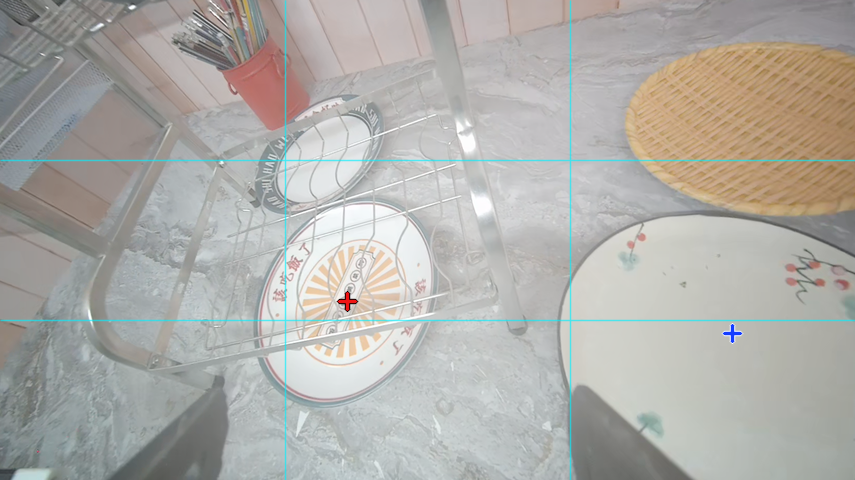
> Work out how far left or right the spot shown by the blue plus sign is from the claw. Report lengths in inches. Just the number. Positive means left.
-8.8
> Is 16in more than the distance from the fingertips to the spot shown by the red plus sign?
yes
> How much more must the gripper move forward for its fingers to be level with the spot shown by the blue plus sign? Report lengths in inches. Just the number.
4.2
